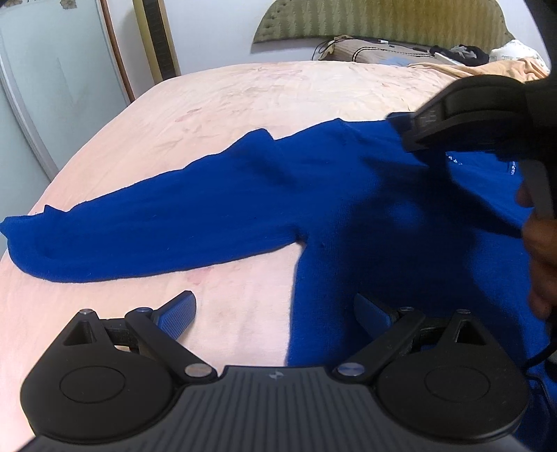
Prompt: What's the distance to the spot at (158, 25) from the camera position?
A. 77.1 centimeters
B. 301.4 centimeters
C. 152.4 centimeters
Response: A.

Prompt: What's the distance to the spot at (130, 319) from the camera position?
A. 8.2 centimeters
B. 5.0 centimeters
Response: A.

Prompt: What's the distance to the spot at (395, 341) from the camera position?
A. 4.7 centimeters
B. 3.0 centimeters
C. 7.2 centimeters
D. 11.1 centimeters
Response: C.

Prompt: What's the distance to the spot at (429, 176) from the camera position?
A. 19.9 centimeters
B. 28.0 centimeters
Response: A.

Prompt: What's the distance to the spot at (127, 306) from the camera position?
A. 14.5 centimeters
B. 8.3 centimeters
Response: A.

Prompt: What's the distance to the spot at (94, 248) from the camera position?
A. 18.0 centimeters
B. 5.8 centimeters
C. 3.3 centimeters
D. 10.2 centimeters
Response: A.

